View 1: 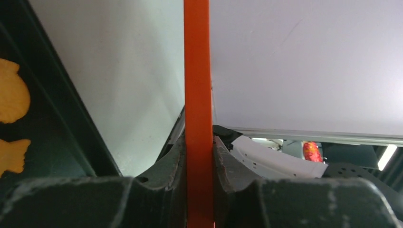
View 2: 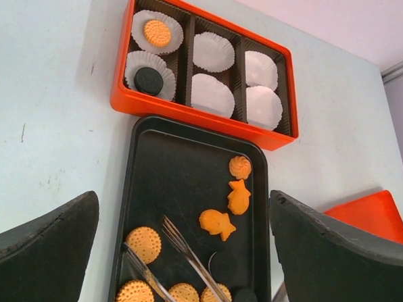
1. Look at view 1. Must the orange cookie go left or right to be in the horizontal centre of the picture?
right
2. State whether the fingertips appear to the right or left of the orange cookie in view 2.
right
